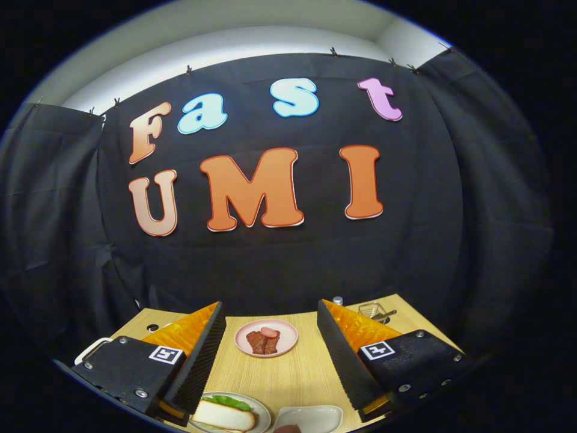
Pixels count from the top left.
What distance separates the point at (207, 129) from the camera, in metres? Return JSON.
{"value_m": 0.665}
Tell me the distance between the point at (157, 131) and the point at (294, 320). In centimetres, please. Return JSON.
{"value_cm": 108.6}
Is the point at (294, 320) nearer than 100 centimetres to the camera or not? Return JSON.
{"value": true}
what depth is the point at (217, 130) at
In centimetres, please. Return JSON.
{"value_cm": 66.4}
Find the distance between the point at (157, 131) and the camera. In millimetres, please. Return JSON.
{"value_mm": 675}
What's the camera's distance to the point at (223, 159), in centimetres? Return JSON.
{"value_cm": 68.0}
